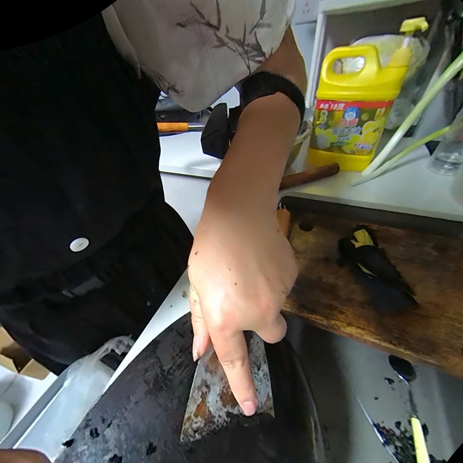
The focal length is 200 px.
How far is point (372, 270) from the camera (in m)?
0.305
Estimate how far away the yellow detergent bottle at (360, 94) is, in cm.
42.4
